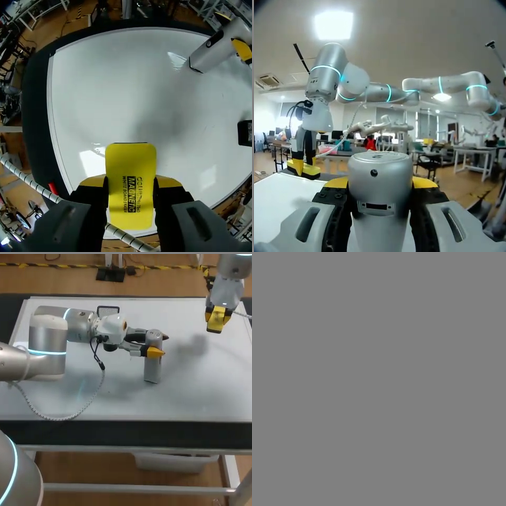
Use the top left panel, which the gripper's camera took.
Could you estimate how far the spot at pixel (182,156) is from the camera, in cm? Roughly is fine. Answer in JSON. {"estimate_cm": 21}
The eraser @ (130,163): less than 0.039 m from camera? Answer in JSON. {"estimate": false}
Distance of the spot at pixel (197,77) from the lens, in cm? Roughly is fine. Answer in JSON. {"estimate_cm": 21}
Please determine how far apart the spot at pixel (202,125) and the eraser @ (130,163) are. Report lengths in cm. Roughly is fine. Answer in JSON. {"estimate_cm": 21}
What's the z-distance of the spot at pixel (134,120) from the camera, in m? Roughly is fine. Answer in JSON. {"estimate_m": 0.21}
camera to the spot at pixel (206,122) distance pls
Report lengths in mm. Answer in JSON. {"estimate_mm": 209}
